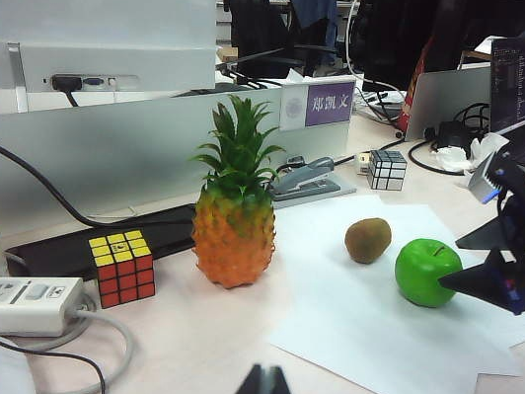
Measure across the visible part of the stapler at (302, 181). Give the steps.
Actual size ≈ 4.9 cm
Edge pixels: (299, 168), (306, 195)
Apparent size = √((306 − 299)² + (195 − 168)²) = 28 px
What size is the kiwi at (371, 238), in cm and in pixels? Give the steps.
Actual size ≈ 6.6 cm
Edge pixels: (347, 250), (390, 229)
Apparent size = √((390 − 347)² + (250 − 229)²) = 48 px
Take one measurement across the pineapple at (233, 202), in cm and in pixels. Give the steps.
Actual size ≈ 22.2 cm
Edge pixels: (226, 287), (243, 101)
Apparent size = √((243 − 226)² + (287 − 101)²) = 187 px
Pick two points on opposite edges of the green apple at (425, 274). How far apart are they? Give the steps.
Actual size ≈ 8.0 cm
Edge pixels: (416, 303), (437, 240)
Apparent size = √((437 − 416)² + (303 − 240)²) = 66 px
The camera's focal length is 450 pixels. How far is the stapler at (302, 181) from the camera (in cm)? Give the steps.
Depth = focal length × actual size ÷ apparent size = 450 × 4.9 ÷ 28 = 78.8 cm
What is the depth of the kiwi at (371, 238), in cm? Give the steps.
Depth = focal length × actual size ÷ apparent size = 450 × 6.6 ÷ 48 = 61.9 cm
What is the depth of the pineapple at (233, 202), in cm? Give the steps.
Depth = focal length × actual size ÷ apparent size = 450 × 22.2 ÷ 187 = 53.4 cm
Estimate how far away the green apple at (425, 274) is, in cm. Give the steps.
Depth = focal length × actual size ÷ apparent size = 450 × 8.0 ÷ 66 = 54.5 cm
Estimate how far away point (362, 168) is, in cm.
88.6
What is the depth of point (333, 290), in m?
0.561
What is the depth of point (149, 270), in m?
0.505
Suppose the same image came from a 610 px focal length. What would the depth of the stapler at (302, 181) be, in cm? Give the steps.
Depth = focal length × actual size ÷ apparent size = 610 × 4.9 ÷ 28 = 106.8 cm
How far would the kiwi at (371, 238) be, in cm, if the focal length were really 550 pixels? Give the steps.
Depth = focal length × actual size ÷ apparent size = 550 × 6.6 ÷ 48 = 75.6 cm
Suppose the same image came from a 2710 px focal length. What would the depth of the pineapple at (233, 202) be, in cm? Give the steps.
Depth = focal length × actual size ÷ apparent size = 2710 × 22.2 ÷ 187 = 321.7 cm
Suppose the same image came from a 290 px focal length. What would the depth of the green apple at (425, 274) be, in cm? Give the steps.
Depth = focal length × actual size ÷ apparent size = 290 × 8.0 ÷ 66 = 35.2 cm
